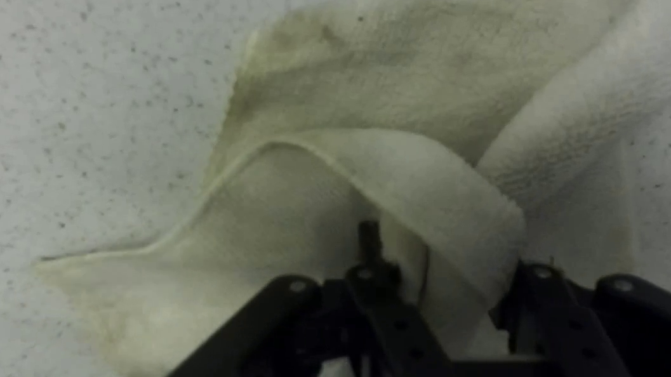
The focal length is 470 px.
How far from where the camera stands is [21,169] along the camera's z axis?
157 millimetres

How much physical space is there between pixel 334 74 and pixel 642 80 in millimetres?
89

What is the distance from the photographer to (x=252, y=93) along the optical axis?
14.8 cm

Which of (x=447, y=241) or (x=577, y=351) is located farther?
(x=447, y=241)

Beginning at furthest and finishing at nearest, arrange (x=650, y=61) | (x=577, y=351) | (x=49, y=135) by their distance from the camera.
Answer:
(x=49, y=135) > (x=650, y=61) > (x=577, y=351)

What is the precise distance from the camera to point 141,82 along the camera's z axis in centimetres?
14.6

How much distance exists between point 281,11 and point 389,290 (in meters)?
0.087

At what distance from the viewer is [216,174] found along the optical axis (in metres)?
0.161

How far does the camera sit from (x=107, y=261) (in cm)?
17.3

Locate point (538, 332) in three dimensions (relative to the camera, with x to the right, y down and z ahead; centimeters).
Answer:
(4.6, 3.2, 10.4)

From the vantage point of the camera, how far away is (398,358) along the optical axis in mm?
87

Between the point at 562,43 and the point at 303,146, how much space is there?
86 millimetres

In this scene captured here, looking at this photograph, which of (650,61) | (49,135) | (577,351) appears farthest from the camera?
(49,135)

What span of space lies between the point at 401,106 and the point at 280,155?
0.043 m

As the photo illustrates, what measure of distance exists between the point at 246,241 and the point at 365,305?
7.4cm

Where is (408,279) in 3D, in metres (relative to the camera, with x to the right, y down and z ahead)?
(0.022, 0.028, 0.142)

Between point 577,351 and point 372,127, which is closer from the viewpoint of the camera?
point 577,351

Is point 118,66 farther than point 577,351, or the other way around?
point 118,66

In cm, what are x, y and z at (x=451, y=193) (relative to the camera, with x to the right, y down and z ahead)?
(3.4, 0.1, 13.6)

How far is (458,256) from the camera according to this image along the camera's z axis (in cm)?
13.5

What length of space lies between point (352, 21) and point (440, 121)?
0.141 feet

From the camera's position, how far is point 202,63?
5.69 inches

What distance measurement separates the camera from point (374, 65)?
14.6 cm
